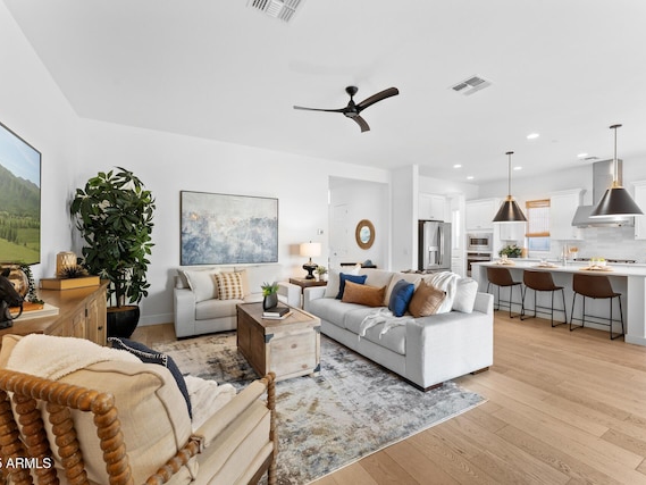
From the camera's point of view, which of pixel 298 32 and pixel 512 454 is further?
pixel 298 32

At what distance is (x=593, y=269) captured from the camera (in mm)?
4304

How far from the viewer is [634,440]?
196 centimetres

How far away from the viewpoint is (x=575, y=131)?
4.29 meters

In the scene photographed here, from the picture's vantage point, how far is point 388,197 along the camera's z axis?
6.89 m

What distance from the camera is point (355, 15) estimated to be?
2.19m

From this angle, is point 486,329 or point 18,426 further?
point 486,329

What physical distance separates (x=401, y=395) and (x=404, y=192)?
474 cm

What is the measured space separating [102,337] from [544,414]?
376 centimetres

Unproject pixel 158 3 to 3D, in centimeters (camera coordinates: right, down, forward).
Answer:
(-108, -157, 214)

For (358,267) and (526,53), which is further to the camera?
(358,267)

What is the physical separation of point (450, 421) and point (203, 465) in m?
1.79

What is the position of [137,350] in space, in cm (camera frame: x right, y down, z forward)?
(-77, 45, 136)

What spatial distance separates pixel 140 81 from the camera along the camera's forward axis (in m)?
3.17

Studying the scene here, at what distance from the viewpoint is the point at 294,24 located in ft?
7.54

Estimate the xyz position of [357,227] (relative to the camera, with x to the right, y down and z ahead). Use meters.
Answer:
(0.86, -0.36, 7.83)

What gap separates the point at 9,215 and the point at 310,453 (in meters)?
2.42

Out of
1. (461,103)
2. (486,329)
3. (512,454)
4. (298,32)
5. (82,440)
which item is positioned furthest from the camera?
(461,103)

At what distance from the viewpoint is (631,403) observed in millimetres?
2387

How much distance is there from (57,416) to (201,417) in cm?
79

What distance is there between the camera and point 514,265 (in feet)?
16.9

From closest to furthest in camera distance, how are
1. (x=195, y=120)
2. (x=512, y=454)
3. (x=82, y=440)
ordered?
(x=82, y=440) → (x=512, y=454) → (x=195, y=120)

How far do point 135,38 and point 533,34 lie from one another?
3.01 metres
